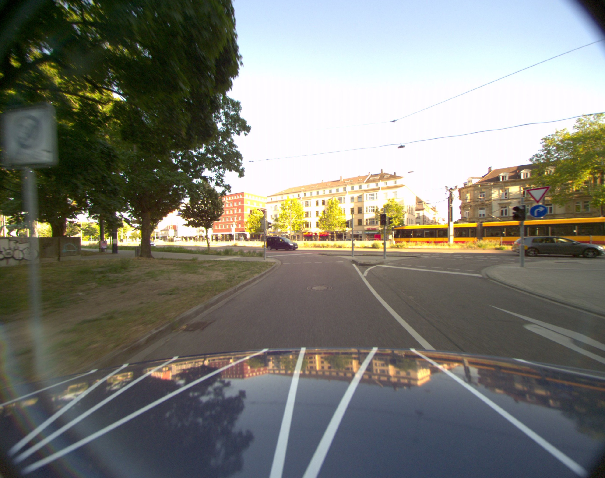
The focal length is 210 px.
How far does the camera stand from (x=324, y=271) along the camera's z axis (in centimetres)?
1056

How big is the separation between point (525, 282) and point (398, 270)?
442cm

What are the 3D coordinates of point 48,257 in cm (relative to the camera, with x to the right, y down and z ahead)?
(-1371, 88, 1140)

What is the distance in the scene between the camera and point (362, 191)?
6014cm

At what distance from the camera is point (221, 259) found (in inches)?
636

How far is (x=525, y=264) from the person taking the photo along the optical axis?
1240cm

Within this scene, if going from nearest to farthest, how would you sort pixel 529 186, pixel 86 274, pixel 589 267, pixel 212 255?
1. pixel 86 274
2. pixel 589 267
3. pixel 212 255
4. pixel 529 186

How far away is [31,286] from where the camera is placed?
6613 mm

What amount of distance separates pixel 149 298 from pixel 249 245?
106 ft

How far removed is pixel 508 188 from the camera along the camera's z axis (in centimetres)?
4521

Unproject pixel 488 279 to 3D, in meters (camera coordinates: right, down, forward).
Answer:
(7.38, 1.53, 8.49)

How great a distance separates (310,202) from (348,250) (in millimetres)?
47158

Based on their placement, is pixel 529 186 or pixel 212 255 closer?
pixel 212 255

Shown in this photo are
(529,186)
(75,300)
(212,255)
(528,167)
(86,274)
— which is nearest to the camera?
(75,300)

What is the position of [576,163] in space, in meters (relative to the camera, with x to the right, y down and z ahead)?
(40.99, -11.64, 31.88)

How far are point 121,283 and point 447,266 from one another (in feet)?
49.0

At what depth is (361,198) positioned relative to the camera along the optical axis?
6691 centimetres

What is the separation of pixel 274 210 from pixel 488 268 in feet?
234

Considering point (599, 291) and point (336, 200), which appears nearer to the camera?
point (599, 291)

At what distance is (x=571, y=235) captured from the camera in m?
25.3

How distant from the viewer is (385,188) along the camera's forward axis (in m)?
56.7

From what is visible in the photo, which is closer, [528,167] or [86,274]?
[86,274]

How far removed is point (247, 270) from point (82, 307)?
19.9ft
